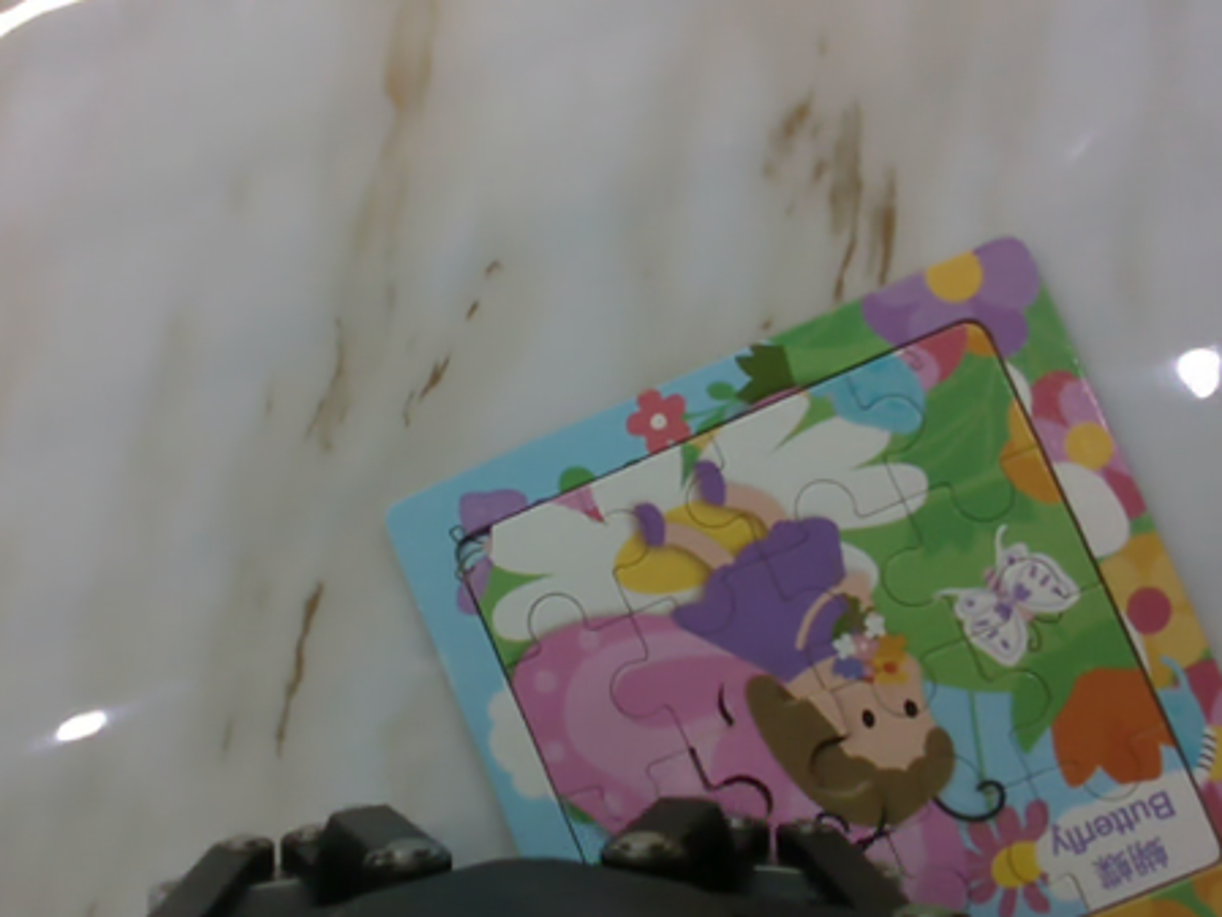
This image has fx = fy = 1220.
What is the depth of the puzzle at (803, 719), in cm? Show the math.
Real span: about 14.6 cm
Endpoints: (522, 841), (1167, 563)
Apparent span = sqrt((1167 - 522)^2 + (841 - 563)^2) = 702 px
Depth = focal length * real span / apparent span = 1220 * 14.6 / 702 = 25.4 cm
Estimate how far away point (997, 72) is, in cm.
26.4
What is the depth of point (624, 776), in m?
0.26
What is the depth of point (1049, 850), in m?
0.25
